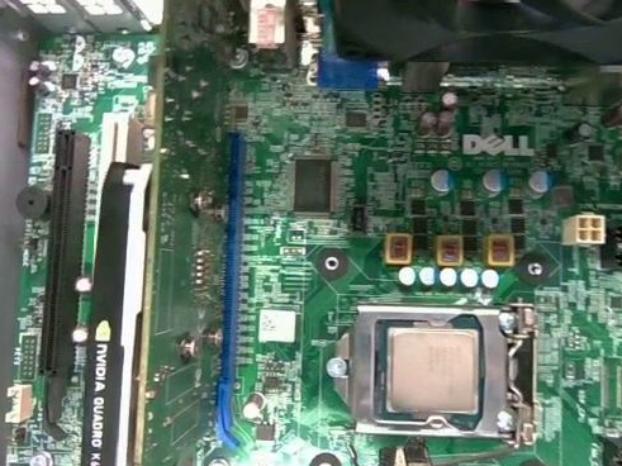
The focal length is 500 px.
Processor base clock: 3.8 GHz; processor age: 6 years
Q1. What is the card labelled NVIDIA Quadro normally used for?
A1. It is normally used to process graphics and send images to a display.

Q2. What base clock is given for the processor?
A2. 3.8 GHz

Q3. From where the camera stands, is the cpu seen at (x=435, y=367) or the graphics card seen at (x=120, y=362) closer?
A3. The graphics card.

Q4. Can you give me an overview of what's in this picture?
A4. This is a view inside an open computer, showing a green Dell circuit board. A graphics card stands upright on the left, and a square metal processor sits in its socket toward the lower right. Slots, small capacitors and connectors are spread around them.

